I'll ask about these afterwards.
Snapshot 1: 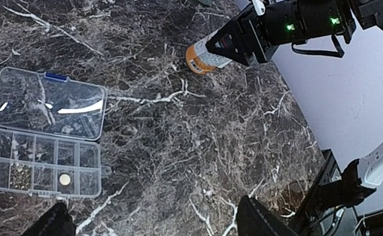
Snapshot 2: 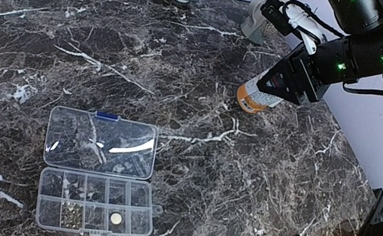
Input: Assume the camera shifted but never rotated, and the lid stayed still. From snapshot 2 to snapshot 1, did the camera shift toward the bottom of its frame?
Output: yes
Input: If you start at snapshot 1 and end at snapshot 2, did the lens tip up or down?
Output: up
